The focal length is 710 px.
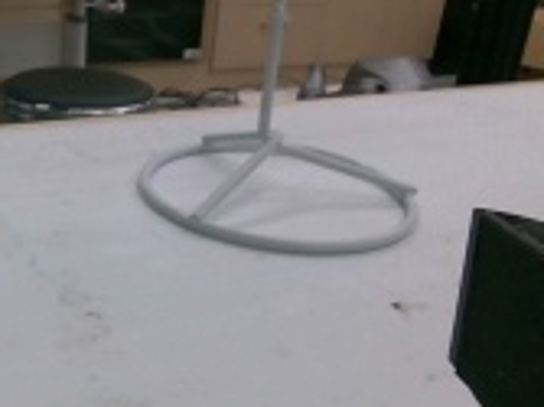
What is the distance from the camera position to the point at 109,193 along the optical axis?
34.4 centimetres

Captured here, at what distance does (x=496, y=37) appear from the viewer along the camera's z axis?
154.3 cm

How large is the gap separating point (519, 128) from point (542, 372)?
481mm

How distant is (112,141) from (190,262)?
155mm

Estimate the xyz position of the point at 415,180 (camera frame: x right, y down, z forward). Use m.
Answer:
(0.076, -0.012, 0.418)

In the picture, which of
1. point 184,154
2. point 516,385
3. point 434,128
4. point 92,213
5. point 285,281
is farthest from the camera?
point 434,128

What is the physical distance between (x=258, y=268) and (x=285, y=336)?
1.97 inches

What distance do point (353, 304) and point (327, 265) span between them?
1.24 inches

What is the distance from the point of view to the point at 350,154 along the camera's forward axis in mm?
450

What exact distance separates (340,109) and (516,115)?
139 millimetres

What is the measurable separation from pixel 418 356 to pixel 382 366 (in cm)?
1.6

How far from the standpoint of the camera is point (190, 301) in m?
0.263

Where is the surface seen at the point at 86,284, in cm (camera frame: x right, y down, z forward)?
(-7.0, 3.1, 26.0)

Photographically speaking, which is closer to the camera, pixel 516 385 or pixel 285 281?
pixel 516 385

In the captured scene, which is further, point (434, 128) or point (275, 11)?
point (434, 128)

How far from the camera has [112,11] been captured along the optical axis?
2.681 m

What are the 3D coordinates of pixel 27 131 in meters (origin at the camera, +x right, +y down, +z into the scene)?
(-0.149, -0.044, 0.416)

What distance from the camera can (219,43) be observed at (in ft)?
10.258

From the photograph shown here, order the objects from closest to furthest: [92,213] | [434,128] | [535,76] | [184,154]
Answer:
1. [92,213]
2. [184,154]
3. [434,128]
4. [535,76]

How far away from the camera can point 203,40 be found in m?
3.072

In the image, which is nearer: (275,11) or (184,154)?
(275,11)

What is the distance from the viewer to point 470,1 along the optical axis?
12.457 feet

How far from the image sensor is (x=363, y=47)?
3.621 m
